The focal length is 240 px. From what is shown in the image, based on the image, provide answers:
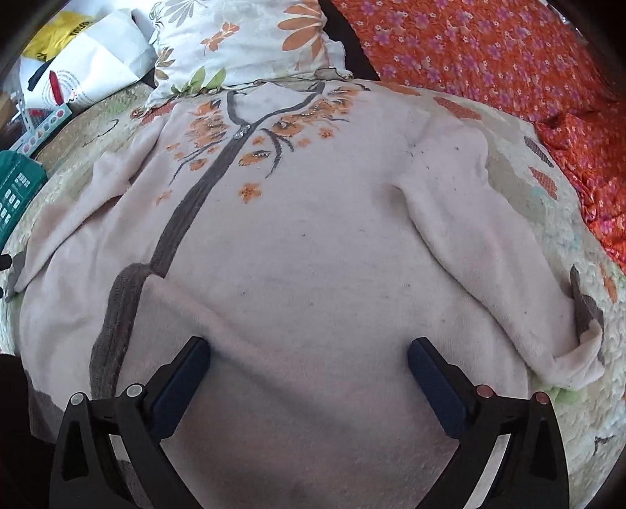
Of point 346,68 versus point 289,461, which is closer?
point 289,461

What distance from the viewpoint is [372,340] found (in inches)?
4.23

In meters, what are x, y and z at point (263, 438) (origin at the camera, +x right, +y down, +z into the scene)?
(-0.019, 0.072, 0.083)

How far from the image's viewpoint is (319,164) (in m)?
0.173

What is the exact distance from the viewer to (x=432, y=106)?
265 mm

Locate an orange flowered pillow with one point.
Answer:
(488, 51)

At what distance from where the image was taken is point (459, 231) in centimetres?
12.3

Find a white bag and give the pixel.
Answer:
[90,66]

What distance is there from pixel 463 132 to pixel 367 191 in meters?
0.130

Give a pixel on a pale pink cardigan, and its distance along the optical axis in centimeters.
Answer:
(313,243), 13.4 centimeters

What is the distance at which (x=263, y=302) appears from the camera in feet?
0.377

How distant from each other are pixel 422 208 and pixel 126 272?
0.176m

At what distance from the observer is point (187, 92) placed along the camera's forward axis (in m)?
0.348

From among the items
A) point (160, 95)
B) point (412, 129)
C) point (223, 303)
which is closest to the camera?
point (223, 303)

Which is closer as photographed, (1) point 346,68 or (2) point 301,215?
(2) point 301,215

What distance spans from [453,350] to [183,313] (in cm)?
13.8

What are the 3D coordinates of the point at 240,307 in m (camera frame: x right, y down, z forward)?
(-0.033, 0.019, 0.113)

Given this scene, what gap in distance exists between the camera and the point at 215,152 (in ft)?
0.659

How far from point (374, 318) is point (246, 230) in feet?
0.291

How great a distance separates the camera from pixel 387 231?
0.139 metres
